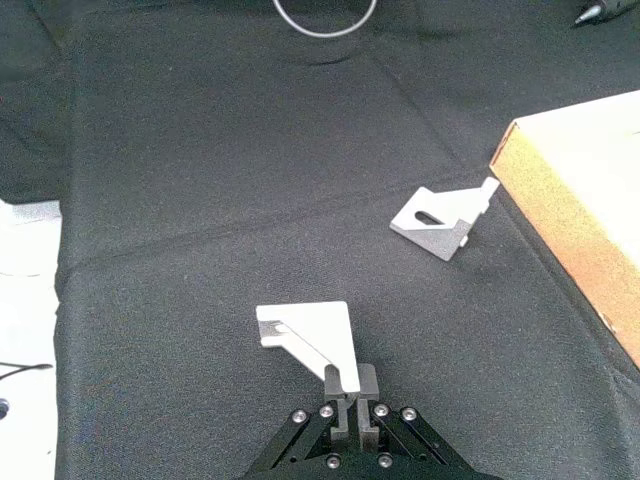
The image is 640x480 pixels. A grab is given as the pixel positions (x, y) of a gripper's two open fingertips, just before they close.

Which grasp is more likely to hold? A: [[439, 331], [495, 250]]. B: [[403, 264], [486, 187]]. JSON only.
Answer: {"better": "B", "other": "slips"}

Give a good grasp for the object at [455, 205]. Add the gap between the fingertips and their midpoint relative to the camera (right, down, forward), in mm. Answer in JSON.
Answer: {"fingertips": [[417, 271], [470, 178]], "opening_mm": 78, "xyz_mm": [73, -11, 227]}

